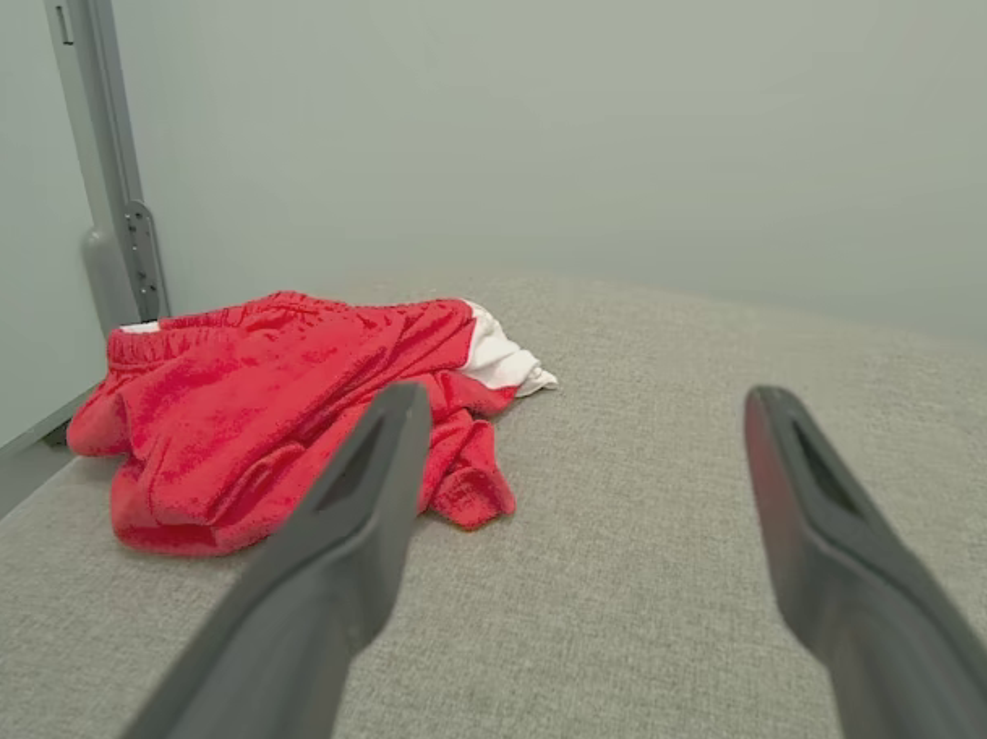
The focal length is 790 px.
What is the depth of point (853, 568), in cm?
7.7
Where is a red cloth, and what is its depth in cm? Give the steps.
Position in the image: (232, 396)
Edge pixels: (70, 441), (512, 396)
Apparent span = sqrt((512 - 70)^2 + (441 - 396)^2) = 444 px
Real span ≈ 18.4 cm
Distance from the camera = focal length * real span / apparent span = 790 * 18.4 / 444 = 32.7 cm
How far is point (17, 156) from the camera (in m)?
0.719
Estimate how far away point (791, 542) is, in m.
0.085
